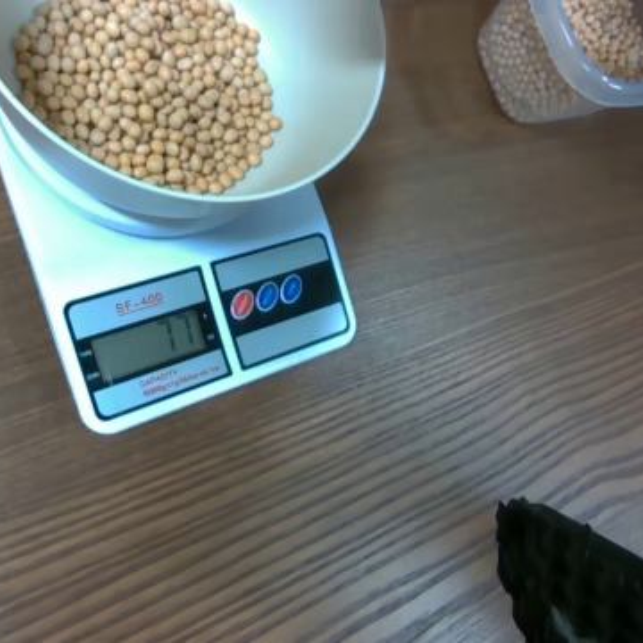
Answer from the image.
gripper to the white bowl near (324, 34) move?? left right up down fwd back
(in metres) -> 0.036 m right, 0.074 m up, 0.225 m forward
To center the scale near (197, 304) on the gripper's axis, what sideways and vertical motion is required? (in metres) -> 0.023 m left, 0.043 m down
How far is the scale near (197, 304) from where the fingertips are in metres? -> about 0.190 m
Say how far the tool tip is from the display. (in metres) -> about 0.181 m
